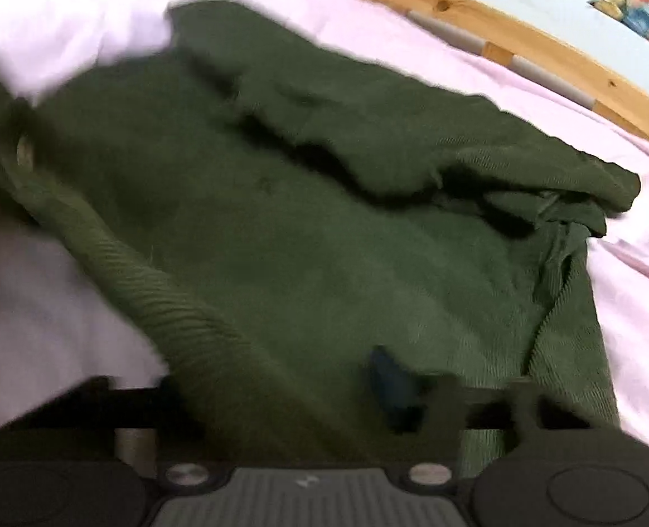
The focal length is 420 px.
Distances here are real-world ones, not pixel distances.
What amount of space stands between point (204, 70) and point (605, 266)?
0.423 m

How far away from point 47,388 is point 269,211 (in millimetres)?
180

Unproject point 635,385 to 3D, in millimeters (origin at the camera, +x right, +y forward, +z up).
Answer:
(219, 221, -86)

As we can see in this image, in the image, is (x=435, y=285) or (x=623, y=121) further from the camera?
(x=623, y=121)

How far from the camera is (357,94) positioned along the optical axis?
34.4 cm

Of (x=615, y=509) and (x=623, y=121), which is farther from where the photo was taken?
(x=623, y=121)

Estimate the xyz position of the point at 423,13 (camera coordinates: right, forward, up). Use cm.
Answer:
(16.6, 58.0, 41.0)

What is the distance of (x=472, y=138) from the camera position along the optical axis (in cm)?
33.4

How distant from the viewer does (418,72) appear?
52.6cm

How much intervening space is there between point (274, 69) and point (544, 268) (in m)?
0.296

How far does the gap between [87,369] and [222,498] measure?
146mm

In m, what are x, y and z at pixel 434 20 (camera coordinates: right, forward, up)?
(0.183, 0.578, 0.395)

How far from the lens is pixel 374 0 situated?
61.0 centimetres

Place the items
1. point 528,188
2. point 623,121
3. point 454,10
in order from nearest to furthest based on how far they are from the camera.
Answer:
point 528,188, point 623,121, point 454,10

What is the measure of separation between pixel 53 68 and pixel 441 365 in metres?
0.452

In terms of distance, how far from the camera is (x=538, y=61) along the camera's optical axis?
522 millimetres

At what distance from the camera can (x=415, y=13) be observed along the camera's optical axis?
58.8 centimetres

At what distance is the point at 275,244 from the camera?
26.2 centimetres

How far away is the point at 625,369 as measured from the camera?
9.11 inches

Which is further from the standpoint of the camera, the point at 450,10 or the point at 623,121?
the point at 450,10

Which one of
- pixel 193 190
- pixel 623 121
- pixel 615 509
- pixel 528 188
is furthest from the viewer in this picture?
pixel 623 121

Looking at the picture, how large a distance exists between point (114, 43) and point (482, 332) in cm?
46.4

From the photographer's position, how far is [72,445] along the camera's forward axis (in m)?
0.055
